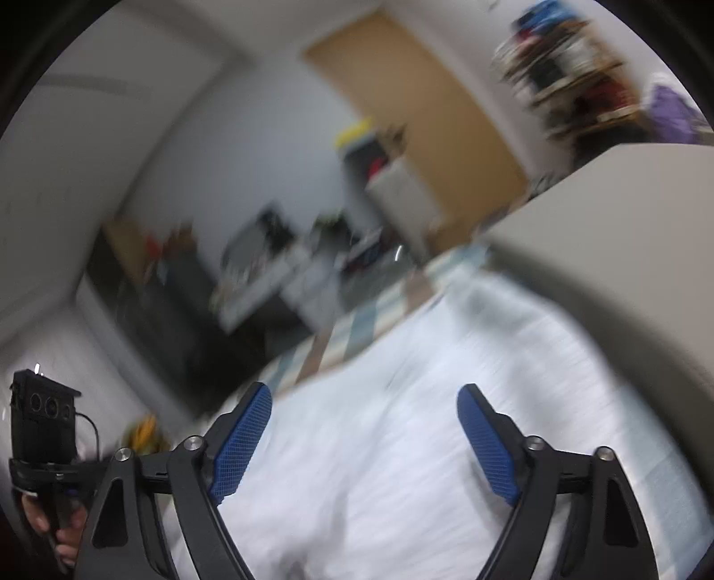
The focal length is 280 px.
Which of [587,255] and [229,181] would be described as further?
[229,181]

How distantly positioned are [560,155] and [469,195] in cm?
80.7

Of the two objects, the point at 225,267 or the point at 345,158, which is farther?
the point at 225,267

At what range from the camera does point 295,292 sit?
1.849 metres

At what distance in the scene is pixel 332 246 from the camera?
200.9 centimetres

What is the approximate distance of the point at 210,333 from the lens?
2.096 m

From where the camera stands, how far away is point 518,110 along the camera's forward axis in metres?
1.338

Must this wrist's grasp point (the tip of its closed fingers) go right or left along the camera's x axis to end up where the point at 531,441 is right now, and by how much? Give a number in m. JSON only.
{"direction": "right", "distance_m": 0.050}

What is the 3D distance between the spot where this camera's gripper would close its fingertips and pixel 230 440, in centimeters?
7.2

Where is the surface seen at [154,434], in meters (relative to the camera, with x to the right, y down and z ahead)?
(-0.441, 0.270, 0.412)

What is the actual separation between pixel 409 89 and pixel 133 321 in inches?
134.11

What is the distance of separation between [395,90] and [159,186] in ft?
7.898

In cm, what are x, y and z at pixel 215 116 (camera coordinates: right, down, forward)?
(-134.8, -173.4, 180.4)

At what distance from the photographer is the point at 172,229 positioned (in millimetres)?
2202

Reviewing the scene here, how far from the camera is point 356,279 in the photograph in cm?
153.3

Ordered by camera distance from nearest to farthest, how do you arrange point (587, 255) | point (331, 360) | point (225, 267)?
point (587, 255), point (331, 360), point (225, 267)

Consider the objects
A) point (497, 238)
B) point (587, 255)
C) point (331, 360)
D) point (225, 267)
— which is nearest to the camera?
point (587, 255)

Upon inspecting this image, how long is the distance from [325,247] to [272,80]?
1617mm

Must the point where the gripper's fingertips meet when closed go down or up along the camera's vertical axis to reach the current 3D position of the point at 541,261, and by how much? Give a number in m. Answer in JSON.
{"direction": "up", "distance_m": 0.080}

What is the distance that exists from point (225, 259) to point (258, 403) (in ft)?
8.107

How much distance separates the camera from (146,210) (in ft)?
7.007

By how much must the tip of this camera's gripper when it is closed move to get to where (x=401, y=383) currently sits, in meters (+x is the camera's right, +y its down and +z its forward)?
(0.034, 0.034, 0.118)

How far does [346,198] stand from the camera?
2.019m

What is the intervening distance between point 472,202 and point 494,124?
28.62 inches

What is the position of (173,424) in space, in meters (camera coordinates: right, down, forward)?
(-2.195, 1.362, 2.437)

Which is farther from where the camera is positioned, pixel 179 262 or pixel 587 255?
pixel 179 262

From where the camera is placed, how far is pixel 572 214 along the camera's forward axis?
22.9 cm
